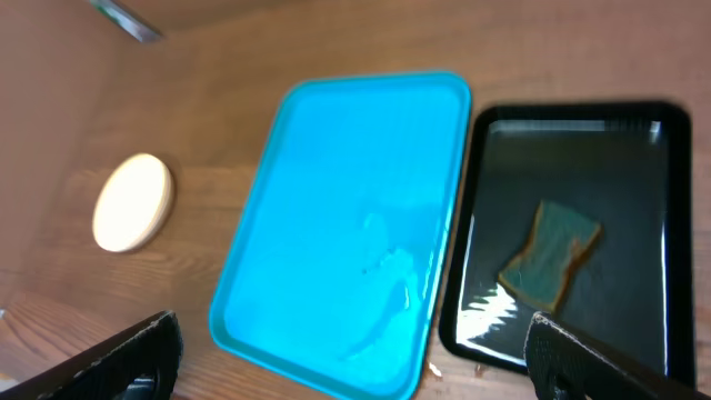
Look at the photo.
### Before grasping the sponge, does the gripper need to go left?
Nope

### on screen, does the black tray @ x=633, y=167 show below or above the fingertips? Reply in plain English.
In the picture, the black tray @ x=633, y=167 is above the fingertips.

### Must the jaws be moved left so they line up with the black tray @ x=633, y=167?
Nope

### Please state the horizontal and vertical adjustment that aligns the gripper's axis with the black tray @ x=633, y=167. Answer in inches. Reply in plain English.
In gripper coordinates, pointing the fingers straight at the black tray @ x=633, y=167 calls for a shift of 10.6 inches to the right and 1.7 inches down.

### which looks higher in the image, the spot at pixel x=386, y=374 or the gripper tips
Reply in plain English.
In the image, the gripper tips appear higher than the spot at pixel x=386, y=374.

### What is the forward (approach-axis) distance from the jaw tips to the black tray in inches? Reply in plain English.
The gripper's remaining advance to be level with the black tray is 10.0 inches.

